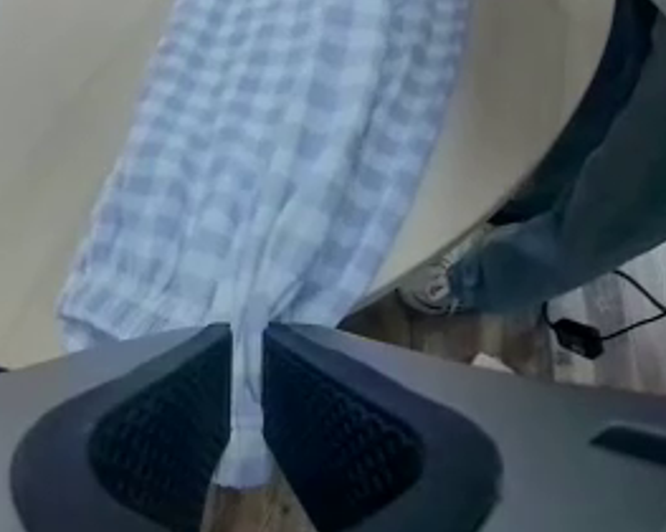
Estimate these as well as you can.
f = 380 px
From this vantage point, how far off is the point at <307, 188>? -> 16.3 cm
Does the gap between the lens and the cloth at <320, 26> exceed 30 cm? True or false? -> false
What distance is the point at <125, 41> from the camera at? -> 22.8 cm
